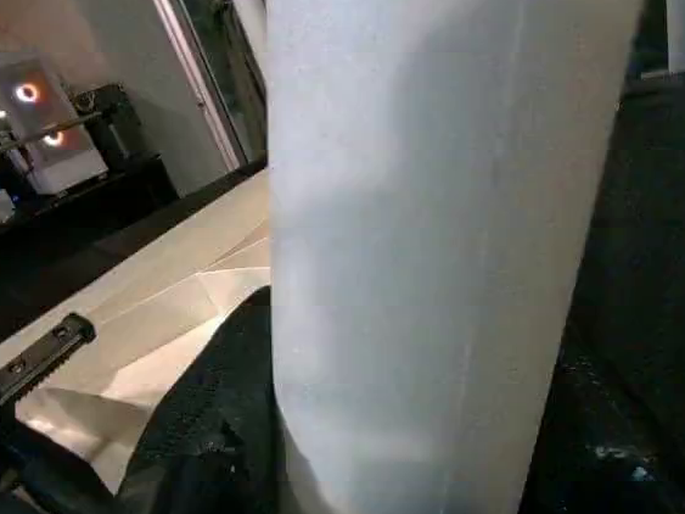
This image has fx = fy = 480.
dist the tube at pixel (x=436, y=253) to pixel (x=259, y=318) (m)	0.043
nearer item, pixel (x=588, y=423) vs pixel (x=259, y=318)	pixel (x=588, y=423)
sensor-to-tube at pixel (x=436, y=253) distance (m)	0.051
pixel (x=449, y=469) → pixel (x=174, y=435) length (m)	0.036
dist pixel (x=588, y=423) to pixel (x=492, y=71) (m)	0.049
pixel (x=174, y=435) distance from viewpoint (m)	0.063
